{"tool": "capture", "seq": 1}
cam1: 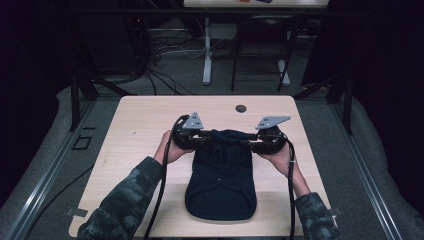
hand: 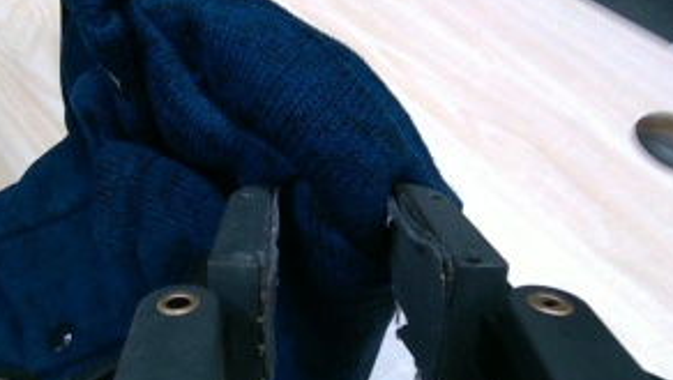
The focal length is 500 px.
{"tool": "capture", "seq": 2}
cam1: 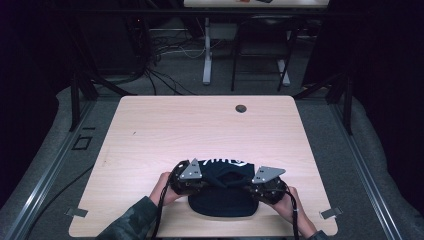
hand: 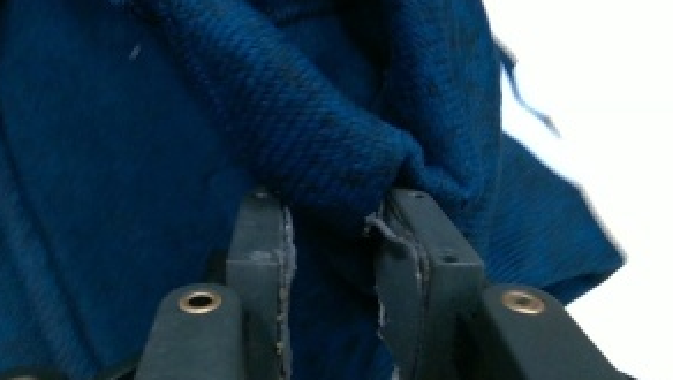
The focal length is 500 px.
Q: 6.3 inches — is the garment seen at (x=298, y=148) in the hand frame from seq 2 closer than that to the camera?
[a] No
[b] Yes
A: b
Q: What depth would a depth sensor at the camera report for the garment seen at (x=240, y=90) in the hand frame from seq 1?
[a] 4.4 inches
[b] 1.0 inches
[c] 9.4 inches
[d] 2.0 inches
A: a
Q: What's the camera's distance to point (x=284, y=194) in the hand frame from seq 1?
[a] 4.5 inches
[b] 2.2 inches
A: a
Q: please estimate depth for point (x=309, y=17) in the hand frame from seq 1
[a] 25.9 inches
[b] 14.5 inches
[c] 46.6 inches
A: b
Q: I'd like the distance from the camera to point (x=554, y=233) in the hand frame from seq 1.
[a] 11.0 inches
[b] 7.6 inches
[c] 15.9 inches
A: a
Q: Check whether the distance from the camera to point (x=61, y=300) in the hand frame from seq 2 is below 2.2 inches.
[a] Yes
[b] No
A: b
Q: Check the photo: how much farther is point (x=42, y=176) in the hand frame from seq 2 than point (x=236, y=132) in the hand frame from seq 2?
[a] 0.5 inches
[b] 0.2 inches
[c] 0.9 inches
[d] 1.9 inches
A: d
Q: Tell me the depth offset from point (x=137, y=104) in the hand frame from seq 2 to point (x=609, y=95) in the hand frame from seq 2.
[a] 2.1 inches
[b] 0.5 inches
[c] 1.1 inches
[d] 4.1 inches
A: a
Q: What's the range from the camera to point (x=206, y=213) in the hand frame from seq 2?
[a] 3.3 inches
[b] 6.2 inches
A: b
